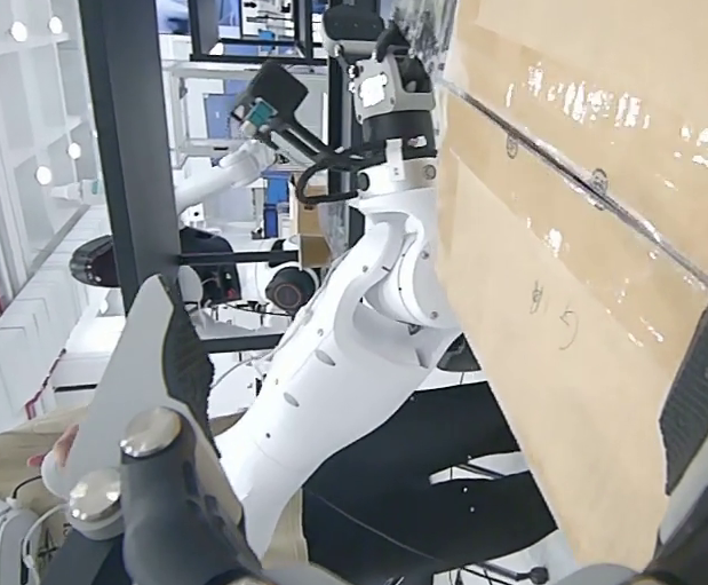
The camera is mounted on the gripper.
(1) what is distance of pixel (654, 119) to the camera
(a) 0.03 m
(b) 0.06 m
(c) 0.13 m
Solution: (c) 0.13 m
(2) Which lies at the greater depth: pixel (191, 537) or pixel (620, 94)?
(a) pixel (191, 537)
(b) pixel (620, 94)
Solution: (b) pixel (620, 94)
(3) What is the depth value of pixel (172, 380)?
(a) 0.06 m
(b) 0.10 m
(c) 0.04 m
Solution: (b) 0.10 m
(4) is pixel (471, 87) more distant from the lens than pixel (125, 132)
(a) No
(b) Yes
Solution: (a) No
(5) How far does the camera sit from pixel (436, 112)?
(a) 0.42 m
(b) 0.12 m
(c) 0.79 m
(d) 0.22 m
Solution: (a) 0.42 m
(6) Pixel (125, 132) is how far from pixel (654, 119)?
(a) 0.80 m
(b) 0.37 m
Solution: (a) 0.80 m
